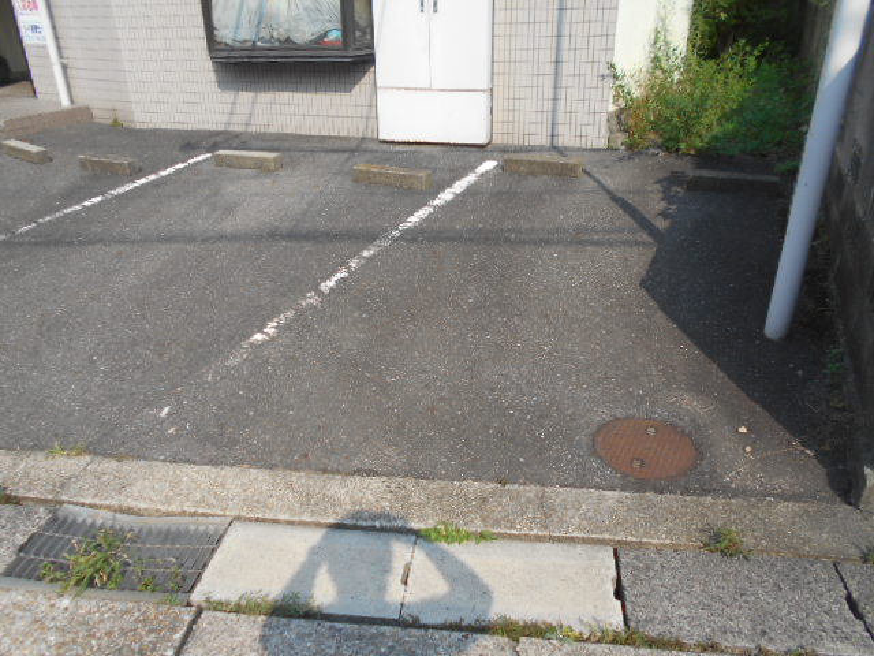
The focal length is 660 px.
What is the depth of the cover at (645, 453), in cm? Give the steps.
Opposite edges: (593, 445), (698, 454)
Actual span ≈ 36.3 cm
Span in pixels = √((698 − 593)² + (454 − 445)²) = 105 px
Distance = focal length × actual span / span in pixels = 660 × 36.3 / 105 = 228.2 cm
